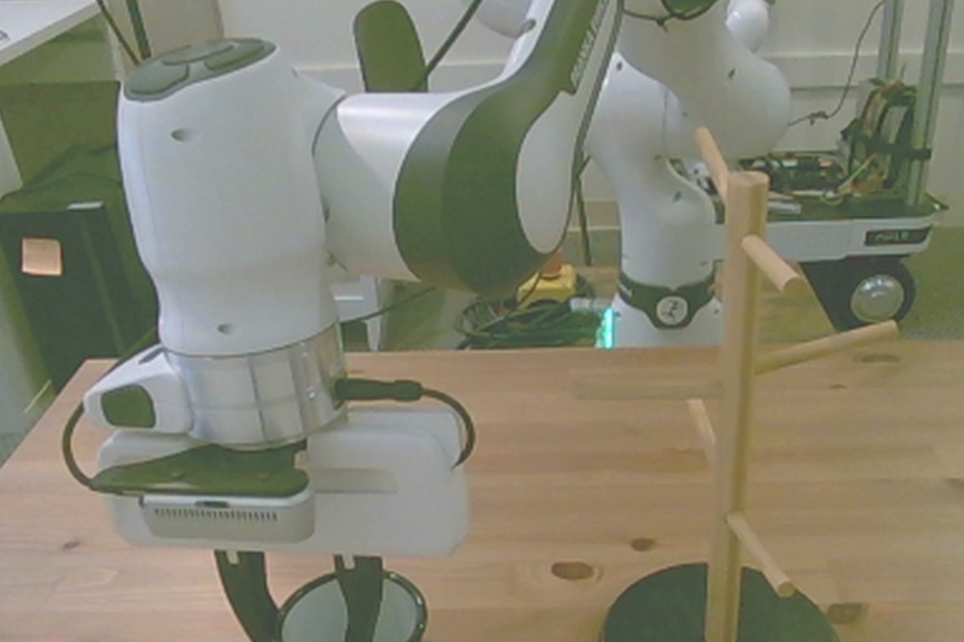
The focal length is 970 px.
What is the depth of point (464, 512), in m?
0.523
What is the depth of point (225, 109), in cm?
41.0
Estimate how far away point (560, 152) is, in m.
0.480
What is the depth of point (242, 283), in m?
0.439
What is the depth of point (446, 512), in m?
0.499
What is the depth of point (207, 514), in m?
0.527
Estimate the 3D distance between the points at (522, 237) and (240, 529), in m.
0.222
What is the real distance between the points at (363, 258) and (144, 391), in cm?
12.7
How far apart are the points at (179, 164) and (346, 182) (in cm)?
8.5
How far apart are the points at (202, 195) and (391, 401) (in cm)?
13.6
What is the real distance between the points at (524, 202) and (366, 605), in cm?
24.1
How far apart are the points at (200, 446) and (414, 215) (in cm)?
16.7
